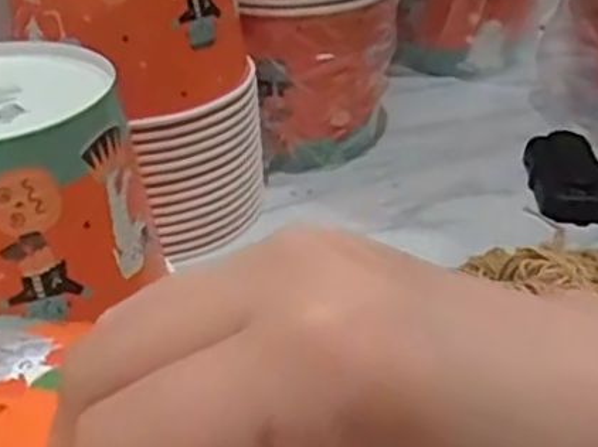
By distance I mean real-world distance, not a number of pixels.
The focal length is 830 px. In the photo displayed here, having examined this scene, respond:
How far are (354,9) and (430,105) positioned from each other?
0.591 ft

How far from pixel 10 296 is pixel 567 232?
0.380m

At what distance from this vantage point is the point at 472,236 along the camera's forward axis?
0.593 m

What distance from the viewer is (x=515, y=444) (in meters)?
0.154

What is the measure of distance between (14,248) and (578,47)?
499 millimetres

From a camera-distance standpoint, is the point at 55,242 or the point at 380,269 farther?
the point at 55,242

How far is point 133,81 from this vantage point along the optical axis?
50.2 centimetres

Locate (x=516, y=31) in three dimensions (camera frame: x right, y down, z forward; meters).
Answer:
(0.204, -0.180, 0.796)

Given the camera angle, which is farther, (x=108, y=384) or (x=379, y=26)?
(x=379, y=26)

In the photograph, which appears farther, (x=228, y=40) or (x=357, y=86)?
(x=357, y=86)

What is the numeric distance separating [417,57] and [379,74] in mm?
181

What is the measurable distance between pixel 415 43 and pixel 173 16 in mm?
374

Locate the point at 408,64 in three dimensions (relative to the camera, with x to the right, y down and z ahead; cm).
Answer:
(10.9, -15.8, 83.7)

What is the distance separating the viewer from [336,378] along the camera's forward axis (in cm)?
13.7

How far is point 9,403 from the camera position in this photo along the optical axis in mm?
246

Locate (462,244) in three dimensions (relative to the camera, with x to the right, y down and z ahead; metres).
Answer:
(0.115, 0.015, 0.587)

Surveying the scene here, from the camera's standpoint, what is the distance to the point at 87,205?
0.386 metres

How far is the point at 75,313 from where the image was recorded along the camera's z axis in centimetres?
39.6

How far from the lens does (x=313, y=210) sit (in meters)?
0.621

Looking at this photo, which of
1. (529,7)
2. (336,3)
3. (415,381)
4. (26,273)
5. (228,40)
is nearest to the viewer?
(415,381)

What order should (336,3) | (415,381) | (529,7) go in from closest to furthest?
(415,381) → (336,3) → (529,7)

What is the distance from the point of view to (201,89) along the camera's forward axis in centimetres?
52.2

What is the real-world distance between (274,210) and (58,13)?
0.685 ft
